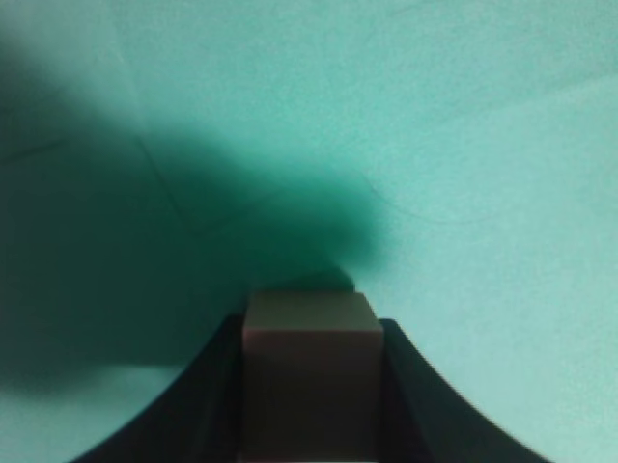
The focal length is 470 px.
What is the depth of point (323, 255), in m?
0.119
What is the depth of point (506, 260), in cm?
12.3
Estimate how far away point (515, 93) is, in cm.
11.2
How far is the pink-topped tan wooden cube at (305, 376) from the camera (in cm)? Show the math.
Real span ≈ 2.8 cm
Edges: (244, 376), (379, 377)
Span in pixels = √((379 − 244)² + (377 − 376)²) = 135 px
Distance = focal length × real span ÷ span in pixels = 470 × 2.8 ÷ 135 = 9.7 cm
